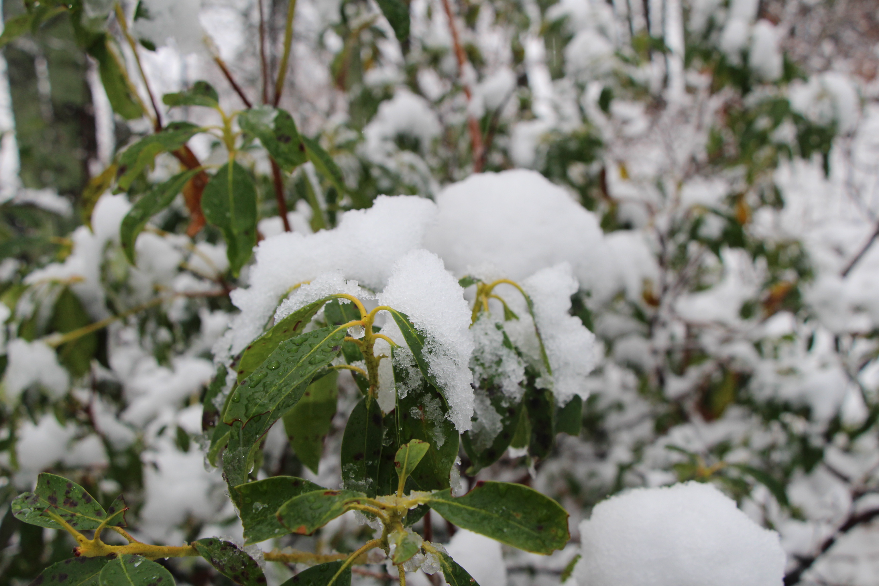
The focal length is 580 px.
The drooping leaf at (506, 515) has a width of 2.6 centimeters.
